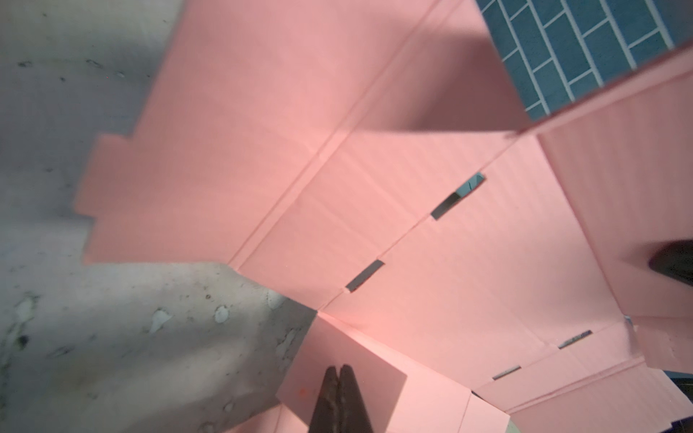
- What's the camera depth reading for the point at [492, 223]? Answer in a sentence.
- From the lens, the point at [492, 223] is about 0.088 m away.
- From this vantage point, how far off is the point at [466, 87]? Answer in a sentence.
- From the viewpoint of this photo, the point at [466, 87] is 0.062 m away.
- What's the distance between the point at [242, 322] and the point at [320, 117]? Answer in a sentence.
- Between the point at [242, 322] and the point at [320, 117], the distance is 0.095 m.
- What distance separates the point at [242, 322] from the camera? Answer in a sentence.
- The z-distance from the camera to the point at [242, 322] is 0.117 m.
